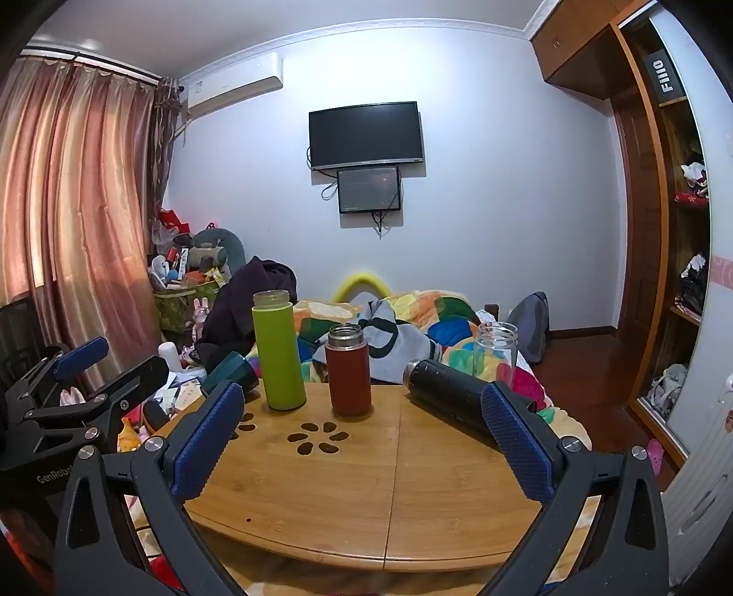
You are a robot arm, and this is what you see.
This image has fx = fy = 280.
Q: Say whether the spot at x=304, y=96 sits closer to the lens than the spot at x=388, y=532 does. Return a boolean.
A: false
Q: What's the camera depth reading for the spot at x=537, y=339, in cm? Round it.
A: 154cm
Q: How far is it from the spot at x=537, y=339 over to the spot at x=512, y=107, in cm? Round it.
A: 161cm
Q: Does the camera see the spot at x=584, y=202 from a shorter distance than the spot at x=264, y=316? Return a boolean.
A: false
Q: Looking at this photo, is the spot at x=512, y=107 or the spot at x=217, y=206 farther from where the picture was taken?
A: the spot at x=217, y=206
